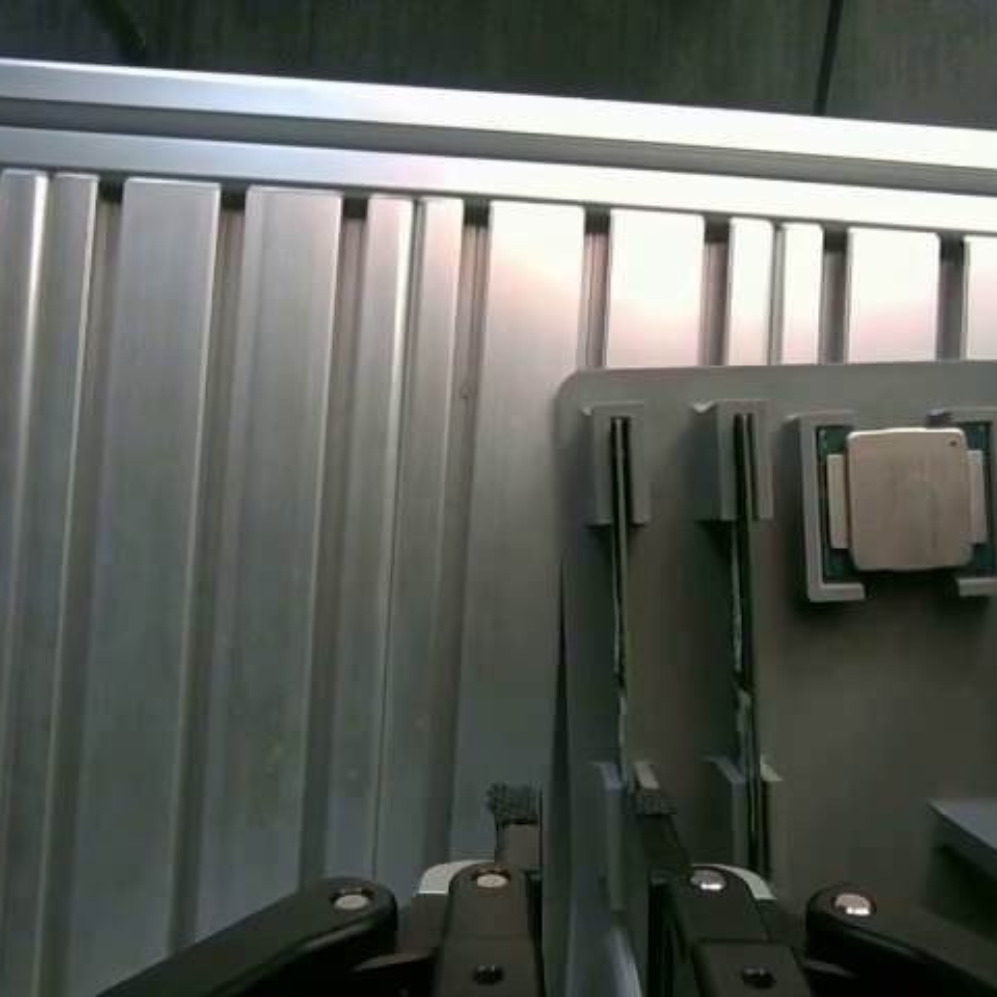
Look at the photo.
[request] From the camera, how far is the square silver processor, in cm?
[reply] 24.7cm
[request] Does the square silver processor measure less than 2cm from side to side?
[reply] No
